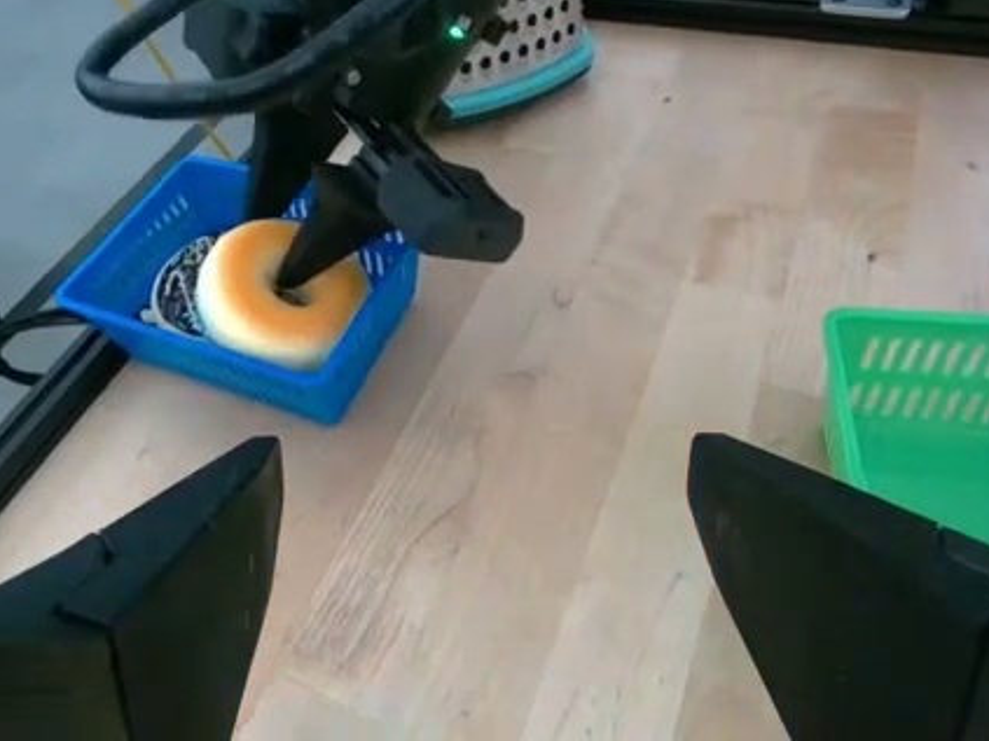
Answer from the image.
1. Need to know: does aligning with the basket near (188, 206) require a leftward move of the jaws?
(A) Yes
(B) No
A
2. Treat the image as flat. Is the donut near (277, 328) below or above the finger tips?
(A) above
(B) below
A
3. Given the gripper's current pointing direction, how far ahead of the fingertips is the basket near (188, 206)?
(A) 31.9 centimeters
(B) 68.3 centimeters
A
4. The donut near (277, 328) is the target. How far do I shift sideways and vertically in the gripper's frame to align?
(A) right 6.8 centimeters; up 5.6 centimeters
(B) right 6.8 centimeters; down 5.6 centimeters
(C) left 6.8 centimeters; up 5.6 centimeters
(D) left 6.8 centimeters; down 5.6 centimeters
D
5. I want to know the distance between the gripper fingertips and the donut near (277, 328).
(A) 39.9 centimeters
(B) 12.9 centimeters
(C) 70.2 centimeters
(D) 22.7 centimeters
D
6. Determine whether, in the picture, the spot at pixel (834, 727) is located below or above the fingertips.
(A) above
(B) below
B
